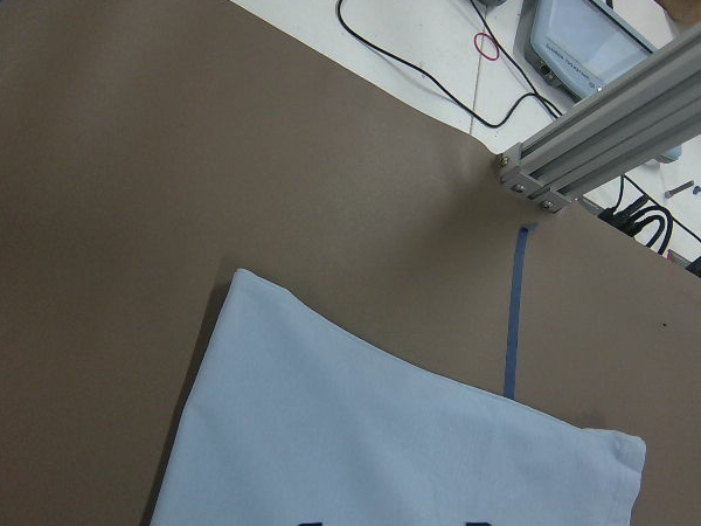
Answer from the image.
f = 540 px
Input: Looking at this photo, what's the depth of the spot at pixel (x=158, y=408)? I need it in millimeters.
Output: Roughly 280 mm from the viewpoint.
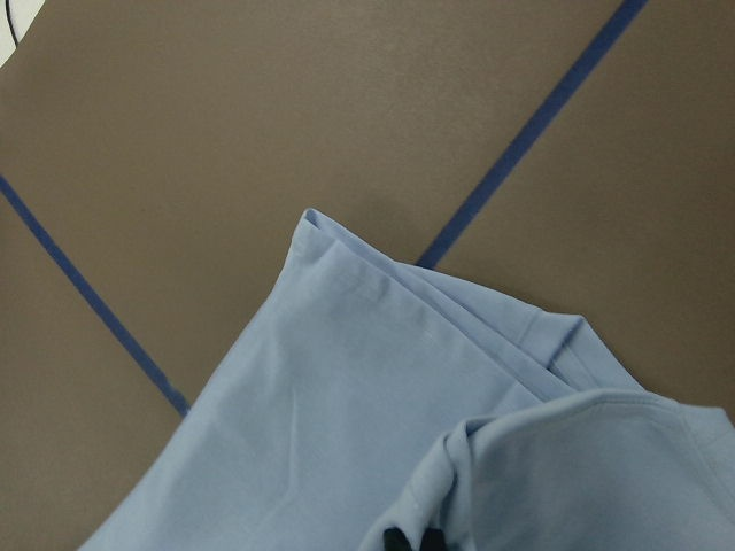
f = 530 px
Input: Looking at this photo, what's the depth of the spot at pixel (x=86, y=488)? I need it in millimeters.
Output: Roughly 362 mm from the viewpoint.
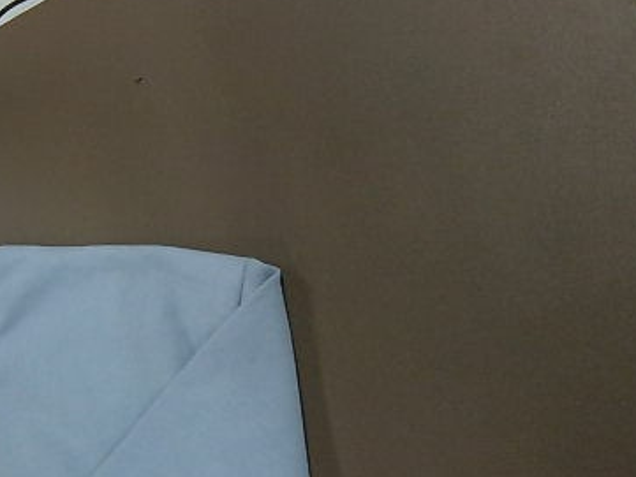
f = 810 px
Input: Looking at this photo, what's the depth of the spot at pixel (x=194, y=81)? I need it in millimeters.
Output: Roughly 373 mm from the viewpoint.
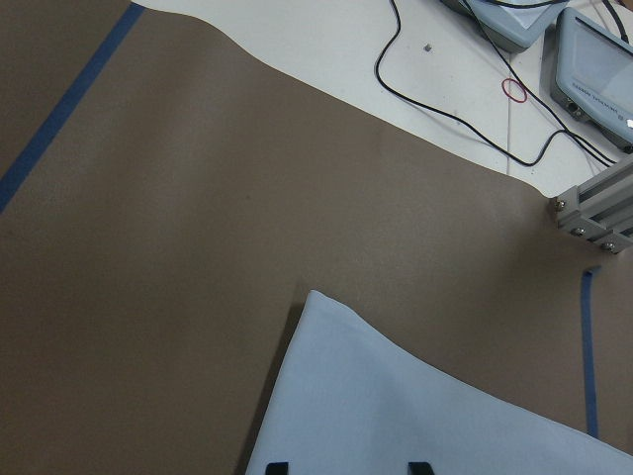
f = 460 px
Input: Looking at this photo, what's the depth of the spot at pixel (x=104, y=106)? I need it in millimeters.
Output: Roughly 287 mm from the viewpoint.
